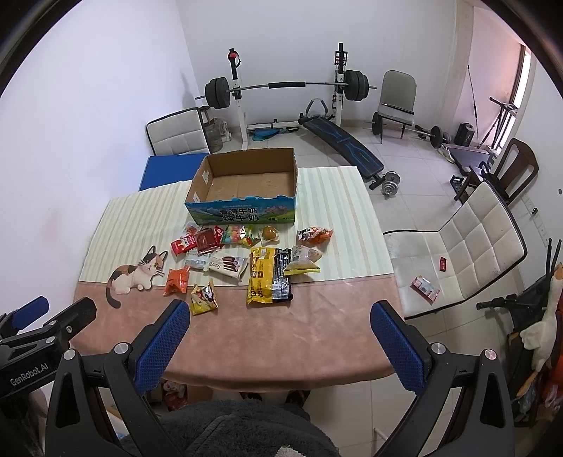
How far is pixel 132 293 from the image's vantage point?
57.7 centimetres

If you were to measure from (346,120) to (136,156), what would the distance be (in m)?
2.309

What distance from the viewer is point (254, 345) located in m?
0.486

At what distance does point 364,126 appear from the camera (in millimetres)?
2313

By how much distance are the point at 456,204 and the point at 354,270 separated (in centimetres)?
187.9

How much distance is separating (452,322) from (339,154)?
5.938 ft

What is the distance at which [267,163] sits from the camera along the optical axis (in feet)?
2.521

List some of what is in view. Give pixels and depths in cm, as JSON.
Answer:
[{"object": "yellow panda bag", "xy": [203, 299], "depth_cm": 53.6}, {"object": "orange bag", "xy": [176, 280], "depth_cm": 55.6}, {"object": "barbell rack", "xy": [286, 85], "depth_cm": 162.3}]

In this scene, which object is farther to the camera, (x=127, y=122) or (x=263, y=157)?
(x=127, y=122)

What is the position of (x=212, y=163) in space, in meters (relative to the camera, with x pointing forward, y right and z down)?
(0.761, -0.257, -0.286)

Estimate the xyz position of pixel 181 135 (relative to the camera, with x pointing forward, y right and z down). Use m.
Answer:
(1.197, -0.647, -0.683)

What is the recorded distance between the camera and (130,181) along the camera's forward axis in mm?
1023

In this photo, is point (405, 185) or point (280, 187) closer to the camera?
point (280, 187)

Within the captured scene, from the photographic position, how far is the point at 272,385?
1.445 feet

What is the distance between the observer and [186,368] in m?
0.452

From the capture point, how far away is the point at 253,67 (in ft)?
5.600

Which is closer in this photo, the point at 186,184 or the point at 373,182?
the point at 186,184

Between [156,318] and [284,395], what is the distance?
0.842 meters
